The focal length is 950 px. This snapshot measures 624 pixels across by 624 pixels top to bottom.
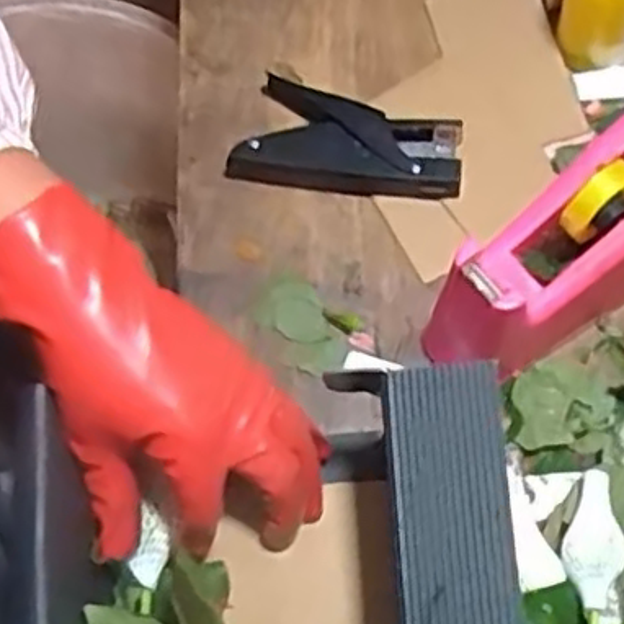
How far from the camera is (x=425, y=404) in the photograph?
1.339 ft

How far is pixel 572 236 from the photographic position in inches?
22.23

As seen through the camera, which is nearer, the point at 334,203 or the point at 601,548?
the point at 601,548

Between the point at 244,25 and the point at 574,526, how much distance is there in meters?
0.44

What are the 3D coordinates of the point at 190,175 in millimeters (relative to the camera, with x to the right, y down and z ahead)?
(-84, -94, 693)

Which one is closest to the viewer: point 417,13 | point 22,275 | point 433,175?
point 22,275

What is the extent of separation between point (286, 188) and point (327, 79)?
0.335 ft

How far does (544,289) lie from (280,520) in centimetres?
21.7

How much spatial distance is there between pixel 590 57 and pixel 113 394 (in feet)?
1.46

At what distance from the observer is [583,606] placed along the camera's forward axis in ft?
1.58

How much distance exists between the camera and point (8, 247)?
1.388 feet

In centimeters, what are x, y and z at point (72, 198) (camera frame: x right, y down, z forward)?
(-10.6, -5.0, 44.6)

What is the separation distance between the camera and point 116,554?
17.80 inches

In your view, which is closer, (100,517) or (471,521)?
(471,521)

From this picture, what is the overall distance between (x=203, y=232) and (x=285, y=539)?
26.4 centimetres

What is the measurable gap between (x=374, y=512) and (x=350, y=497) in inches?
0.60

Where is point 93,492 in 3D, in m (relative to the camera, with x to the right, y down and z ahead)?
(-0.101, 0.085, 0.447)

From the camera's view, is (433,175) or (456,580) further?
(433,175)

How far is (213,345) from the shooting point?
0.46 metres

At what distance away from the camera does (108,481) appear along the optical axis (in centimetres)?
44.5

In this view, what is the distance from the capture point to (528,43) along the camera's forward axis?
69.9 cm

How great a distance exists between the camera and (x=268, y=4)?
2.451ft

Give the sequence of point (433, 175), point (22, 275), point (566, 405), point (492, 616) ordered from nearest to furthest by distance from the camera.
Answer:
point (492, 616)
point (22, 275)
point (566, 405)
point (433, 175)
